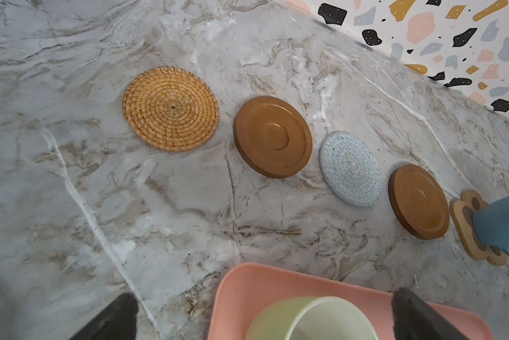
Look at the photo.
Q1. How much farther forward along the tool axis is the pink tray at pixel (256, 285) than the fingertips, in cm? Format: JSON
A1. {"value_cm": 12.4}

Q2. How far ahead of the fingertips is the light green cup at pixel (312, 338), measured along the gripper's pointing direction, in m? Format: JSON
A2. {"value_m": 0.081}

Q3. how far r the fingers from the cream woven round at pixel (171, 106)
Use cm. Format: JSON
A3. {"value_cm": 26.1}

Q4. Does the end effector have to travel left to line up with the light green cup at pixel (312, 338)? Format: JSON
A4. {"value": false}

